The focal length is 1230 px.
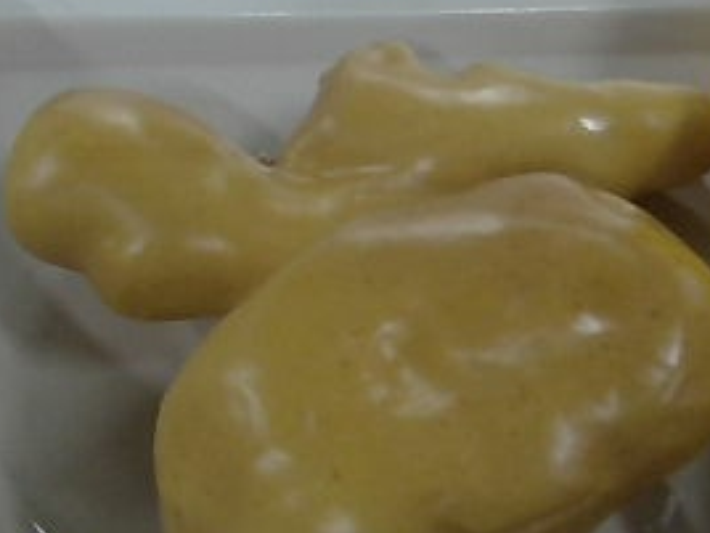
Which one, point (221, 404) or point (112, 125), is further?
point (112, 125)

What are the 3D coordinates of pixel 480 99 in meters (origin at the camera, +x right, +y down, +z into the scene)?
(0.022, -0.030, 0.217)

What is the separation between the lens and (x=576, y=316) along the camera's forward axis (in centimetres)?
16.9

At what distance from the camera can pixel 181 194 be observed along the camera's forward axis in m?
0.206

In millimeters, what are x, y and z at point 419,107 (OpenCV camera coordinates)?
(12, -28, 217)

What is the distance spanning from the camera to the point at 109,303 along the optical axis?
0.210m

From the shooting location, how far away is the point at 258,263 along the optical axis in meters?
0.207

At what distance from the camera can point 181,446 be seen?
0.565 feet

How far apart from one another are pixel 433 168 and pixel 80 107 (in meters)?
0.061

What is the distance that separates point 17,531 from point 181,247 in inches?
2.06

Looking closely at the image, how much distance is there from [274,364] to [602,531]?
6.2cm

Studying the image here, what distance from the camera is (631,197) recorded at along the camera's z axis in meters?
0.218

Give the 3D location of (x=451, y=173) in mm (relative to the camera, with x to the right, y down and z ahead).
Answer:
(17, -16, 213)

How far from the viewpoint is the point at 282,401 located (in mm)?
166

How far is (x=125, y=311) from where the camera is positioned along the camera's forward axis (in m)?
0.210

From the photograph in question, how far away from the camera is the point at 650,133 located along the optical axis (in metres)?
0.215

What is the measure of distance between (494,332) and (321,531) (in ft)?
0.112

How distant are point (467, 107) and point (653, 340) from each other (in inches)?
2.53
